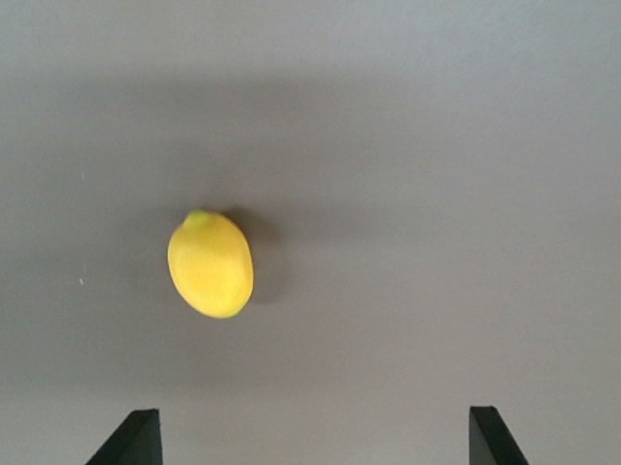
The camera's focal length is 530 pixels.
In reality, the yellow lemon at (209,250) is 2.5 inches wide.
